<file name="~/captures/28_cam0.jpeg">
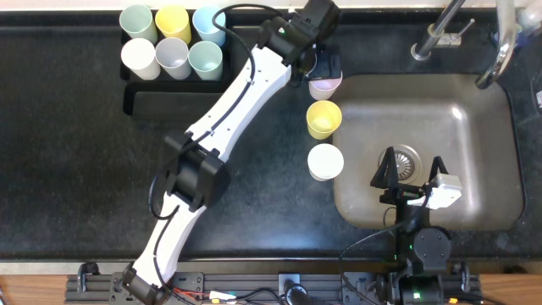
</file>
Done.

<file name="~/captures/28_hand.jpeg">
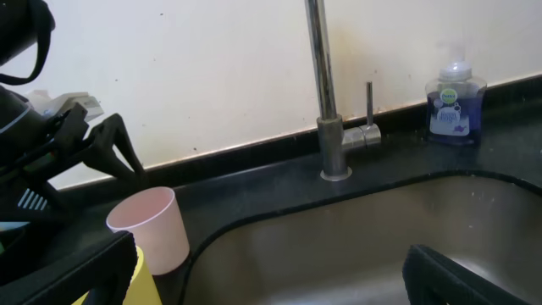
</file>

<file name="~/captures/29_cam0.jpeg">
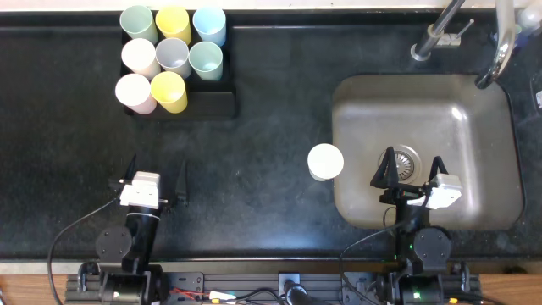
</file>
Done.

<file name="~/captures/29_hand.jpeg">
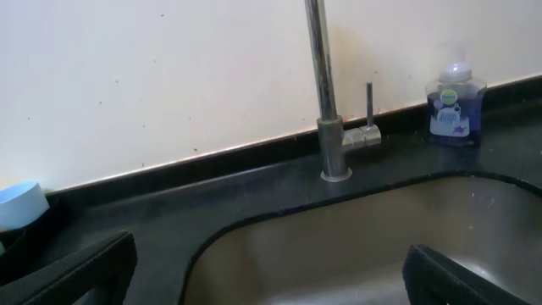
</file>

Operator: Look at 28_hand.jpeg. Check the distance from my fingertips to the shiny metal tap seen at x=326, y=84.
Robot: Approximately 29.0 cm.
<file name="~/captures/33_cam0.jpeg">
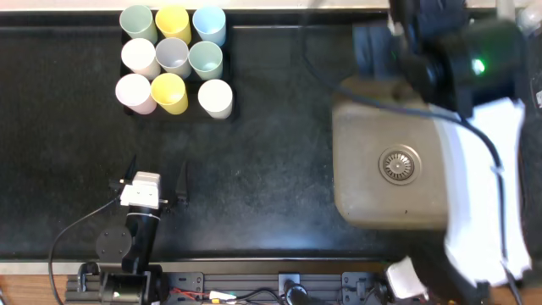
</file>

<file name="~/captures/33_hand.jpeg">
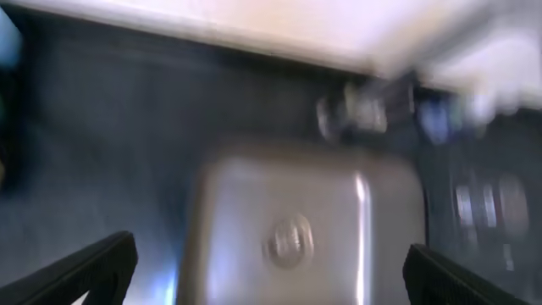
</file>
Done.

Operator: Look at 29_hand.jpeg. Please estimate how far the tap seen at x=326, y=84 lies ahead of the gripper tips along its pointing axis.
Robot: Approximately 28.1 cm.
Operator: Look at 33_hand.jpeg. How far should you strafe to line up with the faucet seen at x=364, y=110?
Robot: Right by 14.4 cm.
